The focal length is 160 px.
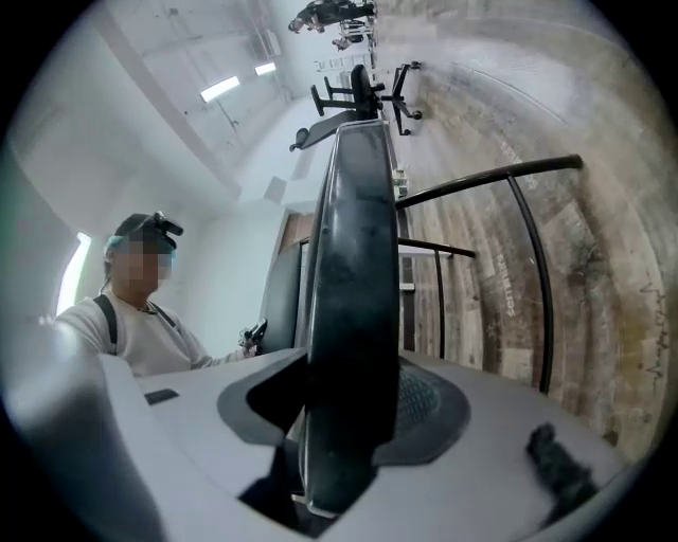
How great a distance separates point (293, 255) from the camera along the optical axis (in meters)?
0.554

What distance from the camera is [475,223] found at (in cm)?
48.2

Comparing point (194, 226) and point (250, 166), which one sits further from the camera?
point (250, 166)

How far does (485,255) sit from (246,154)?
448.9 centimetres

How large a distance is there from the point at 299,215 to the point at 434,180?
161.4 cm

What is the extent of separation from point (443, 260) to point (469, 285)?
0.275 m

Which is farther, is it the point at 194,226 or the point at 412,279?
the point at 194,226

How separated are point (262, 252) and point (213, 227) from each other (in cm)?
130.6

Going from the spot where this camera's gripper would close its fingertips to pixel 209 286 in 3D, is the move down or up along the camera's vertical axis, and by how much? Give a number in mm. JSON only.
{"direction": "down", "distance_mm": 151}

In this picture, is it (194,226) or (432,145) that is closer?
(432,145)

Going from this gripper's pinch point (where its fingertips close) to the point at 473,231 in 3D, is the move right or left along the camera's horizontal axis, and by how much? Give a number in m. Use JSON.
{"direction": "right", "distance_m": 0.504}

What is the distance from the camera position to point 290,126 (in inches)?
118.09

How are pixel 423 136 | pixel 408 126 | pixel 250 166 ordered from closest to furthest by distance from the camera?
pixel 423 136, pixel 408 126, pixel 250 166

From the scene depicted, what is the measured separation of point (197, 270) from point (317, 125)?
2.444 m

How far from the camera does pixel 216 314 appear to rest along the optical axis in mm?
1548

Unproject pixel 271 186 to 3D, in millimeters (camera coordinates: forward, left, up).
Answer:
(1811, 890, 1065)

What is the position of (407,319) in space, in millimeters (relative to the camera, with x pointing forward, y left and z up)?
(1341, -585, -436)

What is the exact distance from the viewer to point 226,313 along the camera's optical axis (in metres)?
1.526

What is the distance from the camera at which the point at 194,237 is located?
6.903 feet

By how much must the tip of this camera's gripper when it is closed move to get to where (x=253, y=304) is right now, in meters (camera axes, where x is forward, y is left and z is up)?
(1.391, 0.889, -0.293)

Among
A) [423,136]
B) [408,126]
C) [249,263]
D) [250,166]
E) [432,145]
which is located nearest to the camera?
[432,145]

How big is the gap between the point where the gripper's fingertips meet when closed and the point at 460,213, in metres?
0.763

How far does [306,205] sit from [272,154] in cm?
187.0

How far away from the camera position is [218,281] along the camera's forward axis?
1.702 metres

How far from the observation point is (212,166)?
1.404 metres

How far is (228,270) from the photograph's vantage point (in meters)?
1.720

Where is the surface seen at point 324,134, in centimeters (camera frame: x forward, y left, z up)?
(114.4, 14.8, 117.7)
